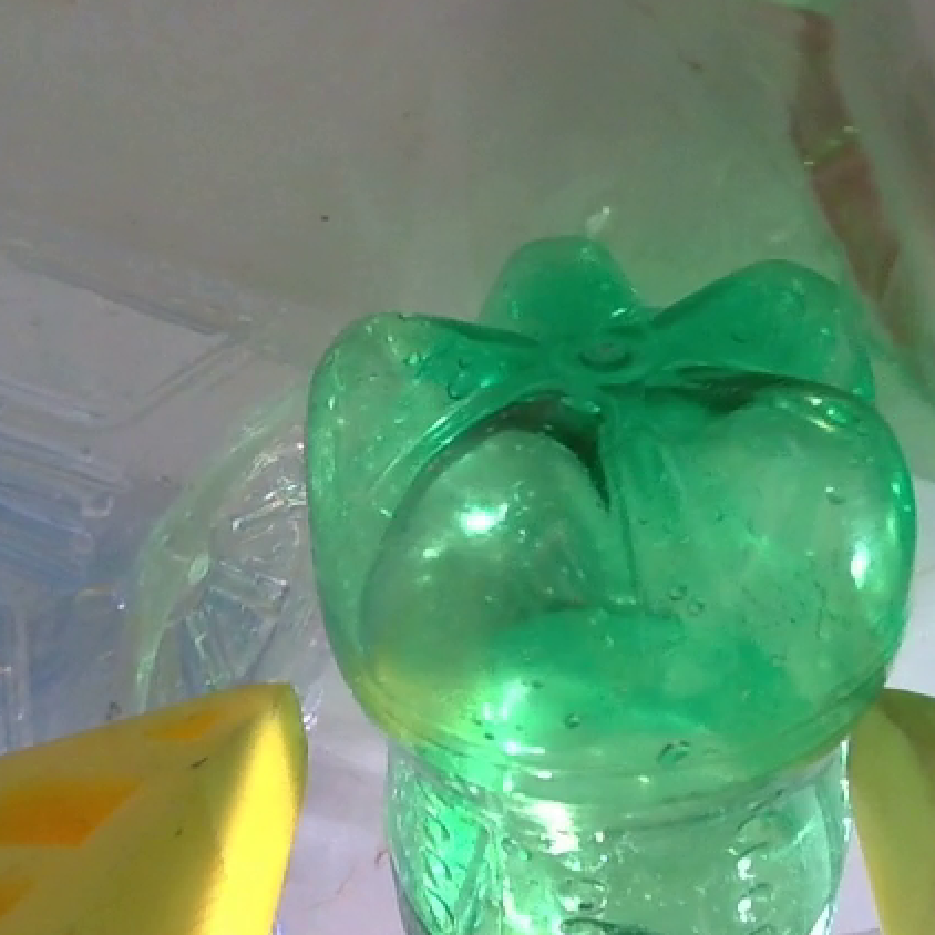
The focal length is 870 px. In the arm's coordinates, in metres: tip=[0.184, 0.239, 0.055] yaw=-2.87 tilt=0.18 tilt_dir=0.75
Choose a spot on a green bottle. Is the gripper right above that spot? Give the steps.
Green bottle: pixel (614, 523)
Going straight down, the gripper lands at: (581, 730)
Gap right in the picture ~ 0.003 m
Gap up in the picture ~ 0.029 m
Picture right, in the arm's axes = (cos(yaw), sin(yaw)) = (cos(-2.87), sin(-2.87)) = (-0.963, -0.268)
Picture up, in the arm's axes = (-sin(yaw), cos(yaw)) = (0.268, -0.963)
Move = gap right * picture right + gap up * picture up = 0.003 * (-0.963, -0.268) + 0.029 * (0.268, -0.963) = (0.005, -0.029) m
Target = tip + move = (0.184, 0.239) + (0.005, -0.029) = (0.189, 0.210) m
Distance to move = sqrt(0.005**2 + (-0.029)**2) = 0.029 m
Lined up (within 0.02 m)? 0.029 >= 0.02, so no
